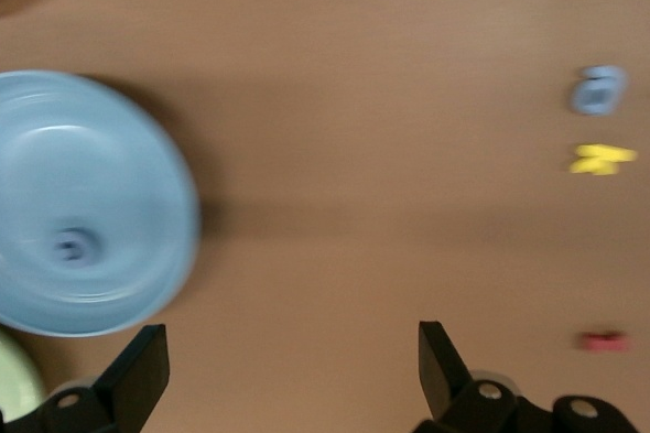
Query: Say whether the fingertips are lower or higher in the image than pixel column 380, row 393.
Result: In the image, the fingertips appear higher than pixel column 380, row 393.
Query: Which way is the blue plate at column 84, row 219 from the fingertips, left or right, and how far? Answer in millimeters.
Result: I'd say 165mm left.
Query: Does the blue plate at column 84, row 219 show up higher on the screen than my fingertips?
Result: Yes.
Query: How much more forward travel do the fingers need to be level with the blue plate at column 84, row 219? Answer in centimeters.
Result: The blue plate at column 84, row 219: 15.7cm.
